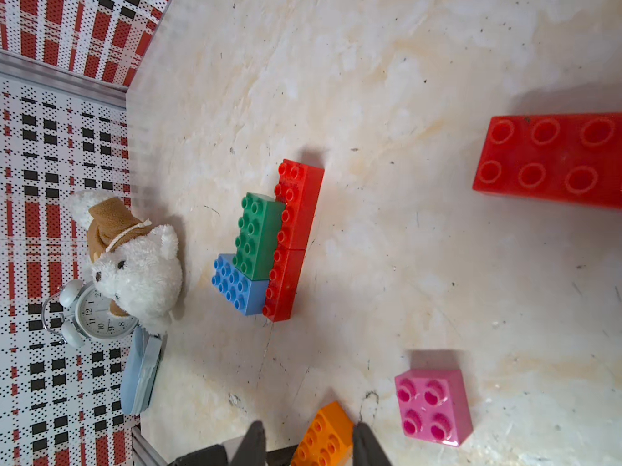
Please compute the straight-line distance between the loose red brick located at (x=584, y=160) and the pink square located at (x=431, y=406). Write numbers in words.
one hundred twenty-three millimetres

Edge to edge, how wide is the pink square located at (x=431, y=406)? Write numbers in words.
thirty-seven millimetres

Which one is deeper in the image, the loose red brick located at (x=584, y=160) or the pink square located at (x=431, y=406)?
the pink square

